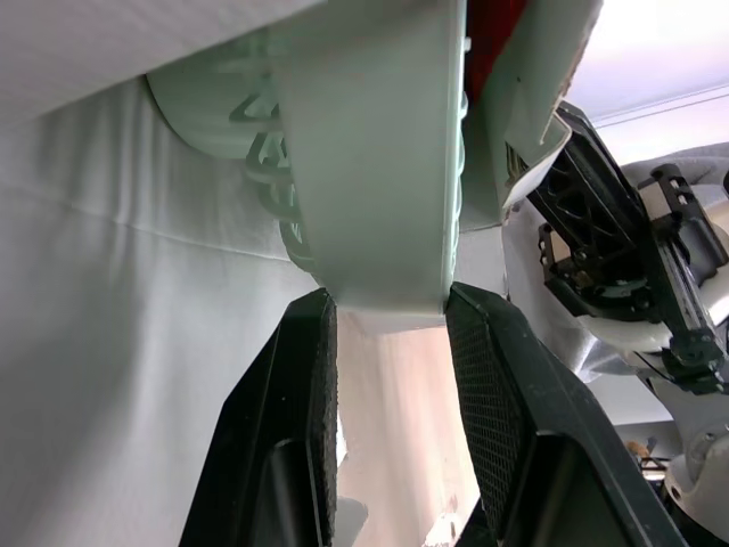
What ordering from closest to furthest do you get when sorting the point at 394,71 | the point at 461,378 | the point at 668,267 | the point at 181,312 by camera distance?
the point at 394,71, the point at 461,378, the point at 181,312, the point at 668,267

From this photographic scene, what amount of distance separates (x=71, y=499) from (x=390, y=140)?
84 mm

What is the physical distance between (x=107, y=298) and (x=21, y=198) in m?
0.024

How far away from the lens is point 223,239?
13.2 centimetres

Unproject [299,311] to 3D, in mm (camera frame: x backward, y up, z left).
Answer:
(-79, -6, 11)

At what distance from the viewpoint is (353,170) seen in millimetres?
70

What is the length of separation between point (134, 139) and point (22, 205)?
3.3 cm

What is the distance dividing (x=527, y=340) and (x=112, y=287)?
0.275 feet

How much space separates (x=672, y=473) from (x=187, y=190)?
302mm

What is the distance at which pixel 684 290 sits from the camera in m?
0.141

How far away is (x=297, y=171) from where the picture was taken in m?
0.072

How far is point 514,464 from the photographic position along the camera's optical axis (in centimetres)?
6.1

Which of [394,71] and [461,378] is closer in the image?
[394,71]

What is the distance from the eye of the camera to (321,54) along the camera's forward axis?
61 millimetres

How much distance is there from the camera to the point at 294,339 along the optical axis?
72 millimetres

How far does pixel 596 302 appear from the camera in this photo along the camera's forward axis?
7.29 inches

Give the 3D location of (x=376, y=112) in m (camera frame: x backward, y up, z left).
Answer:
(-0.064, 0.023, -0.002)

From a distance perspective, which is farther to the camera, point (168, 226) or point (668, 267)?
point (668, 267)

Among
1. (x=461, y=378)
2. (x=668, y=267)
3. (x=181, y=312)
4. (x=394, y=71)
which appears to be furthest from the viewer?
(x=668, y=267)

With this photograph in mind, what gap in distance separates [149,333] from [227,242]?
3.9 centimetres

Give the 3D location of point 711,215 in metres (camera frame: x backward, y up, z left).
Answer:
(-0.158, 0.021, -0.123)

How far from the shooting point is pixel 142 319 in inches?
4.03

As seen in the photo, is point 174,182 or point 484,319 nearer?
point 484,319
